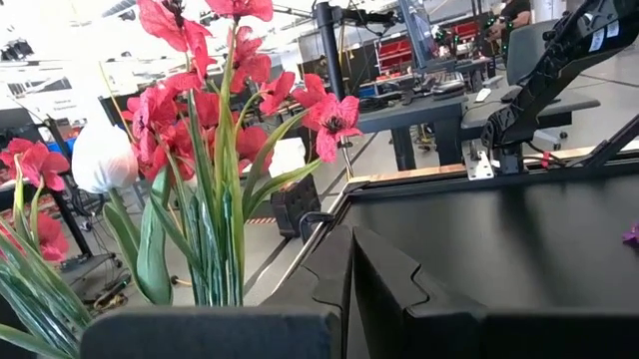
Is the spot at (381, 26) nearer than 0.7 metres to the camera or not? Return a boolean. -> False
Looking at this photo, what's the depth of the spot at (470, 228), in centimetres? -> 55.2 centimetres
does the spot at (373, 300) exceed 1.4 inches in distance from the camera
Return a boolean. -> True
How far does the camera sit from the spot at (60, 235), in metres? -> 0.236 metres
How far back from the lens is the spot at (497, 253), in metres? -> 0.473 metres
